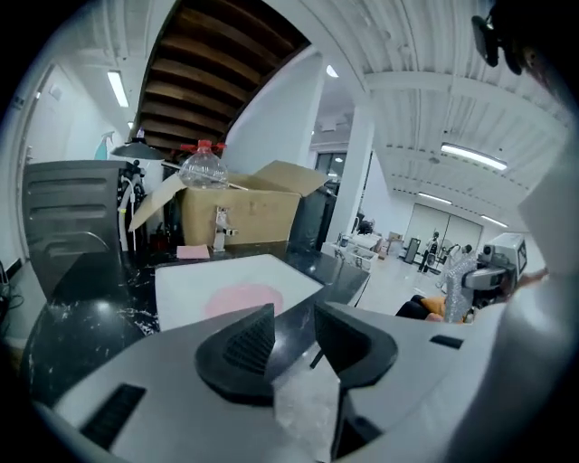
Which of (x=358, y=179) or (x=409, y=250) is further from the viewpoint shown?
(x=409, y=250)

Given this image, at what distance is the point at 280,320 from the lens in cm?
25.6

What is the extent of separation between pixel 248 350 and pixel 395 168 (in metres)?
4.748

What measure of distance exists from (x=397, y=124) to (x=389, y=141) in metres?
0.627

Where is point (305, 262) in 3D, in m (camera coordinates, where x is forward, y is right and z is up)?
(0.601, 0.062, -0.128)

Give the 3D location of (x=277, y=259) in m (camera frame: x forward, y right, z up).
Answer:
(0.567, -0.060, -0.109)

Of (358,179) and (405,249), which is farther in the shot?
(405,249)

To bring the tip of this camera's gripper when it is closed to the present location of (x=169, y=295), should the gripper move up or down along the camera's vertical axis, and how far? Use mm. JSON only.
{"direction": "down", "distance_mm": 85}

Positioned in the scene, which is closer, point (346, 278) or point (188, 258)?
point (188, 258)

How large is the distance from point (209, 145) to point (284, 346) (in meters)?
0.805

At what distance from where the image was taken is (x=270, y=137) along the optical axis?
47.47 inches

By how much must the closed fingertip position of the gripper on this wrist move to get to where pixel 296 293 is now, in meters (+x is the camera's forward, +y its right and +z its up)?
(0.263, 0.006, -0.116)

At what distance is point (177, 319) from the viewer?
18.7 centimetres

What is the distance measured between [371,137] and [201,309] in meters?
2.232

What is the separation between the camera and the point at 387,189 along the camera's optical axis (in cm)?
458.5

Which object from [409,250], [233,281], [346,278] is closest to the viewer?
[233,281]

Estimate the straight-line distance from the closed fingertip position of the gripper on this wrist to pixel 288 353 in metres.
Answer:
0.164

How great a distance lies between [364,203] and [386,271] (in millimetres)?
3009

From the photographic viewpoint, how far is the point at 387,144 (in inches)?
90.65

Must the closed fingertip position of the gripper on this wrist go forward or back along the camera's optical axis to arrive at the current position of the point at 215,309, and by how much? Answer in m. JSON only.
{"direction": "forward", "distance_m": 0.138}

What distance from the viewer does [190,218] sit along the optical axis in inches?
17.63

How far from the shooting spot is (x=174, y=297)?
233 mm

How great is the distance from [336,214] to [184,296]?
5.593 ft

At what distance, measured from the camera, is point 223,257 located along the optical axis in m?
0.469

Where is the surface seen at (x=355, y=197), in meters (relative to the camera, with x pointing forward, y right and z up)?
(1.530, 0.774, 0.441)

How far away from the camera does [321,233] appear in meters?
1.856

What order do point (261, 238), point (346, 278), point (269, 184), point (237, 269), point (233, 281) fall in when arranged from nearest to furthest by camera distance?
point (233, 281) → point (237, 269) → point (346, 278) → point (261, 238) → point (269, 184)
